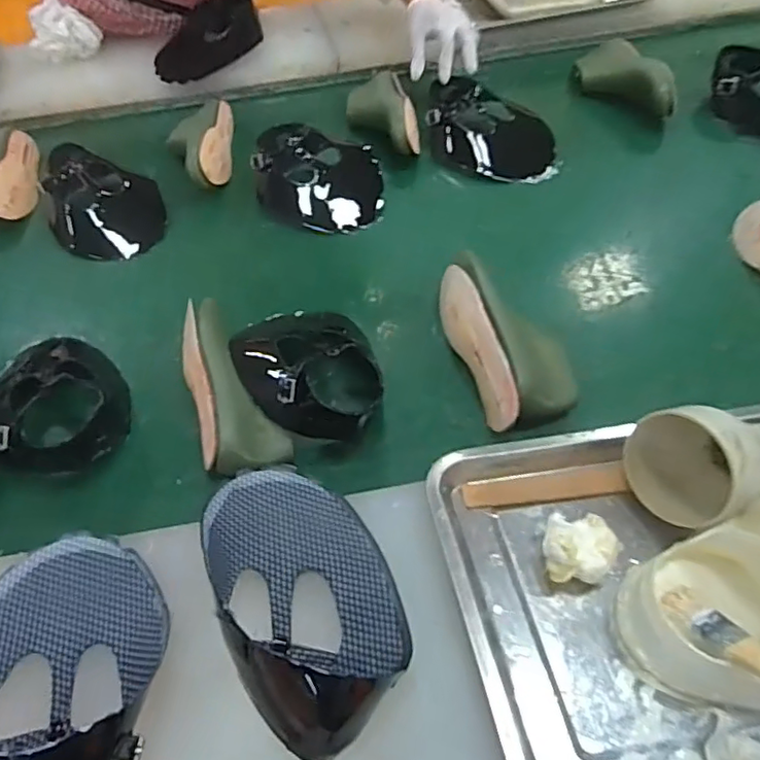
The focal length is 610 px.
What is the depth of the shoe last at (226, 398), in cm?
65.2
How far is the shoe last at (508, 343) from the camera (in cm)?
65.8
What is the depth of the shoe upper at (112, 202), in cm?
88.1
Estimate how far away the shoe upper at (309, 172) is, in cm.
87.4
